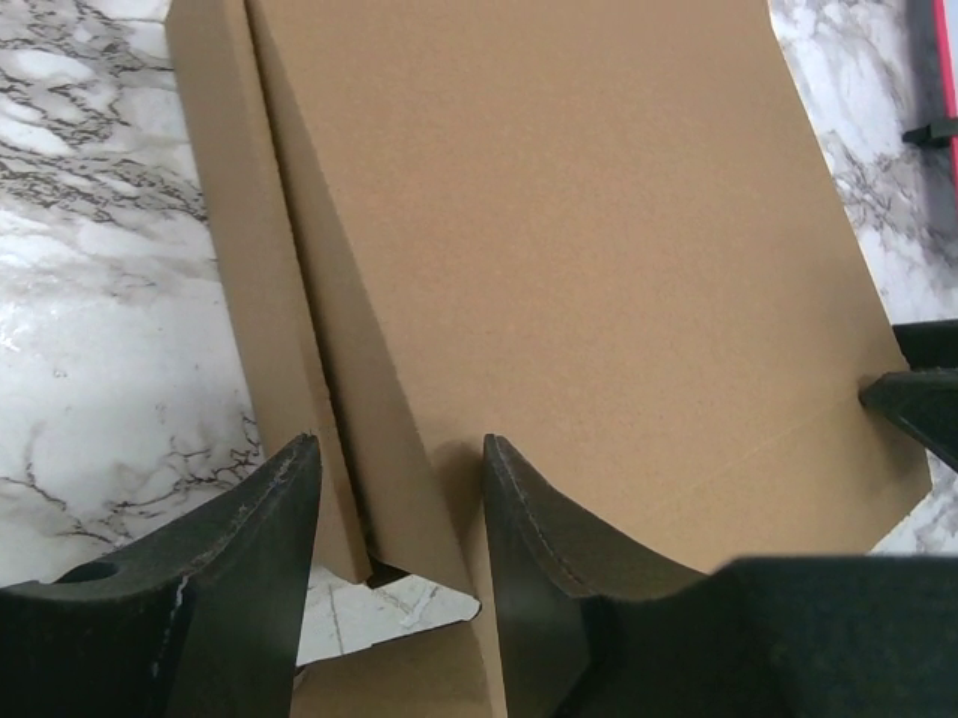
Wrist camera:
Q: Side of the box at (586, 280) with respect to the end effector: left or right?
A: right
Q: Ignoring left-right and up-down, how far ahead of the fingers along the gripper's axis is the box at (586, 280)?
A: 6 centimeters
